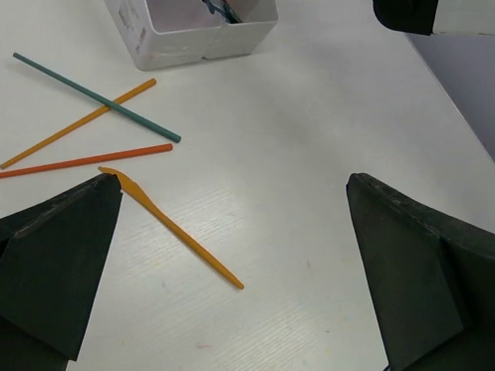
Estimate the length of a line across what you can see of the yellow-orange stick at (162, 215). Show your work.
Physical size ≈ 18.1 cm
Opposite edges: (108, 168), (243, 286)
Size in the image = √((243 - 108)² + (286 - 168)²) = 179 px
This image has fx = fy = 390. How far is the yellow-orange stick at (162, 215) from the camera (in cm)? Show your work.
Depth = focal length · physical size / size in the image = 390 · 18.1 / 179 = 39.4 cm
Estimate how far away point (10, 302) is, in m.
0.083
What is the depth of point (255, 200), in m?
0.452
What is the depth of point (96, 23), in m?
0.464
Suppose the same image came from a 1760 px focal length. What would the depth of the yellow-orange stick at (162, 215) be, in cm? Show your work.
Depth = focal length · physical size / size in the image = 1760 · 18.1 / 179 = 178.0 cm
